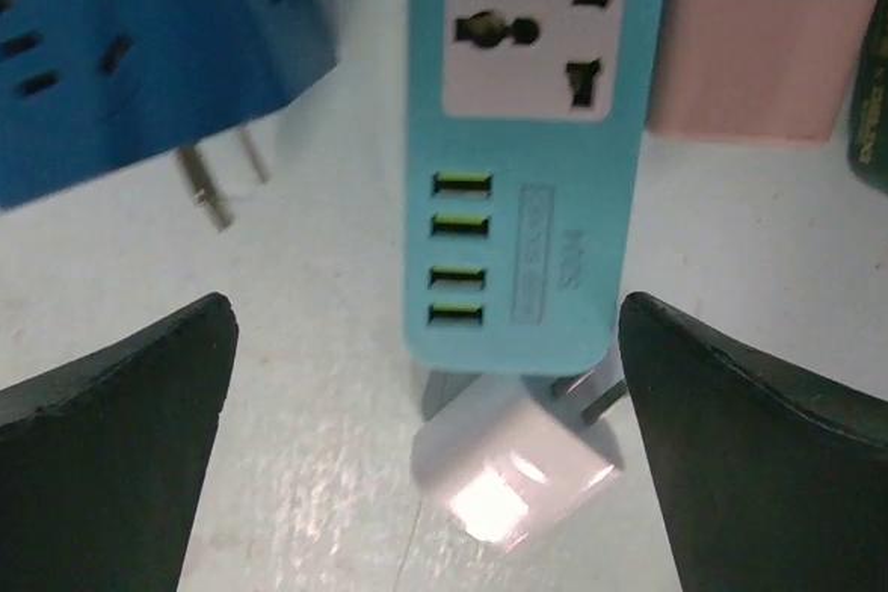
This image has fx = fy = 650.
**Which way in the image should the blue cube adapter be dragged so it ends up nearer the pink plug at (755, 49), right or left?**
Right

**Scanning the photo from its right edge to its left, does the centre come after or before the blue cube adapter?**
Before

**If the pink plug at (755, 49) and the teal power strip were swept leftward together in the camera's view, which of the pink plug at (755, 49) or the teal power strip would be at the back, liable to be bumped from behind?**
The pink plug

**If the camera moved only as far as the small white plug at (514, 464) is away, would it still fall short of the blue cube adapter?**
No

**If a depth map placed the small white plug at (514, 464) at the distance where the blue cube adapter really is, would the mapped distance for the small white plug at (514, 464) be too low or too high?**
Too low

